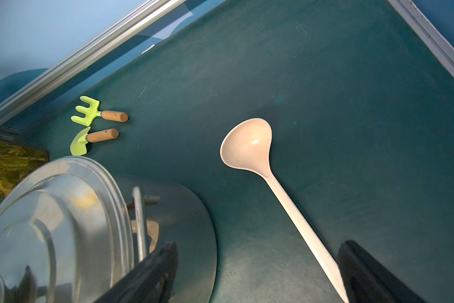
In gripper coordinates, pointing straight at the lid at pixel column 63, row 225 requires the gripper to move down.
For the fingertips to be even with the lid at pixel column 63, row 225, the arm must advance 5 cm.
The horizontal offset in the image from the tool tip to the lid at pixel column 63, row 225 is 17 cm to the left.
